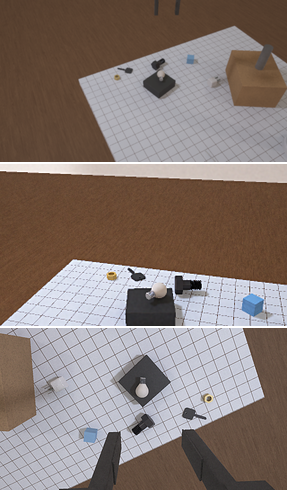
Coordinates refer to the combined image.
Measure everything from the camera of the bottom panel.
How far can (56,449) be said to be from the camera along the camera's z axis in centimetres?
43.9

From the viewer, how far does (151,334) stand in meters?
0.373

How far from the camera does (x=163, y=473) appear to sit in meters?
1.342

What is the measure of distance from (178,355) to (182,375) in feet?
0.143

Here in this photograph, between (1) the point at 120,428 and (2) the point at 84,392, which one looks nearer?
(2) the point at 84,392

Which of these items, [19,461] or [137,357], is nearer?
[137,357]

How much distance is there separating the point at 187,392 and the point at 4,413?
0.366 m

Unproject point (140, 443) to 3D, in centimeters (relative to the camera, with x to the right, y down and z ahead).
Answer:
(-0.7, 8.6, 44.5)

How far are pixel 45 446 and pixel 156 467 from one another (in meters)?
1.011

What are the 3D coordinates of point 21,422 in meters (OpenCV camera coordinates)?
(-0.246, 0.027, 0.357)

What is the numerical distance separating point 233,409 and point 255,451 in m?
1.126

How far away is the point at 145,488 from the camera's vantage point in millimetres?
1374

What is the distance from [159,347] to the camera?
1.252ft

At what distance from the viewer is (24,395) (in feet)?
1.179

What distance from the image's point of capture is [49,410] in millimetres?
410

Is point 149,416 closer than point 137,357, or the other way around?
point 137,357

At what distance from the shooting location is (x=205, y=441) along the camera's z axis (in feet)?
4.201
